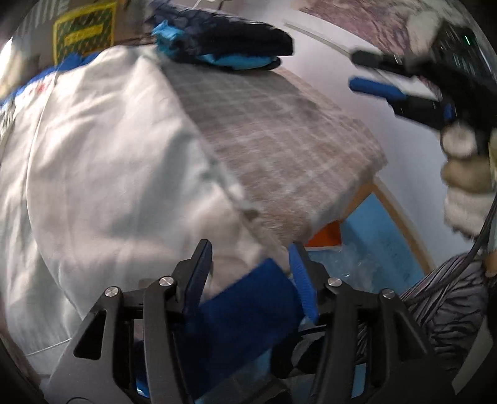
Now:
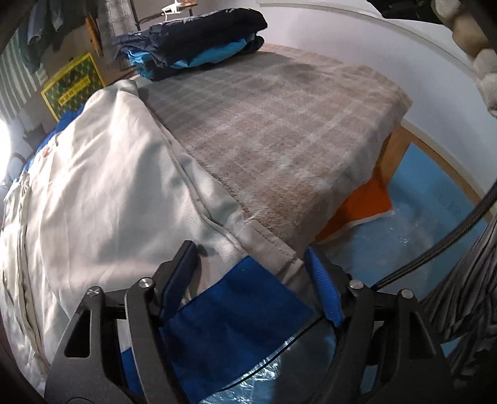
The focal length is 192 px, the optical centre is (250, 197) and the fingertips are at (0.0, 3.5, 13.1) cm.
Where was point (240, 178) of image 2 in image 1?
[255, 191]
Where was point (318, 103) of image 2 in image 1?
[318, 144]
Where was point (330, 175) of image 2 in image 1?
[320, 208]
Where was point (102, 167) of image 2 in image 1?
[115, 131]
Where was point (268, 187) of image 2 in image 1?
[276, 205]
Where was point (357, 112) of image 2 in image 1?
[346, 162]
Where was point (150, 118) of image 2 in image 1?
[177, 102]
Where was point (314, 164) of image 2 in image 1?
[310, 196]
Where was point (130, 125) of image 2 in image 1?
[157, 101]
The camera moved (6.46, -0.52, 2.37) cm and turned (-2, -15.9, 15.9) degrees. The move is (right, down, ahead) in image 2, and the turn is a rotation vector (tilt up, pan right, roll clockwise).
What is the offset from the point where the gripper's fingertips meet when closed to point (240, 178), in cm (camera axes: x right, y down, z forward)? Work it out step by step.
Same point in image 1: (255, 191)
Lens distortion: small
With the camera's turn undone = (255, 191) rotated by (2, 15.9, -15.9) degrees = (307, 175)
Disparity in x = 307 - 240 = 67 px
Pixels from centre = 307 - 250 = 57 px
Depth = (focal length * move right - pixels from centre * move ahead) / disparity = (192 * 6.46 - 57 * 2.37) / 67 = (1240.32 - 135.09) / 67 = 1105.23 / 67 = 16.5 cm
Right of the camera = (x - centre x) * depth / focal length = (240 - 250) * 16.5 / 192 = -0.9 cm
Down from the camera = (y - centre y) * depth / focal length = (178 - 197) * 16.5 / 192 = -1.6 cm
Offset = (right, down, depth) - fingertips = (-0.9, -1.6, 16.5) - (0.0, 3.5, 13.1) = (-0.9, -5.1, 3.4) cm
Would the fingertips close on that exact spot? no
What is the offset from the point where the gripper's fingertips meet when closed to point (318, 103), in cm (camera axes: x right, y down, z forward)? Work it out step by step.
Same point in image 1: (318, 144)
Lens distortion: too large to triangulate
Depth ~ 22.9 cm
Right of the camera ~ 9.3 cm
Down from the camera ~ -13.0 cm
Offset = (right, down, depth) - fingertips = (9.3, -13.0, 22.9) - (0.0, 3.5, 13.1) = (9.3, -16.5, 9.8) cm
Would the fingertips close on that exact spot? no
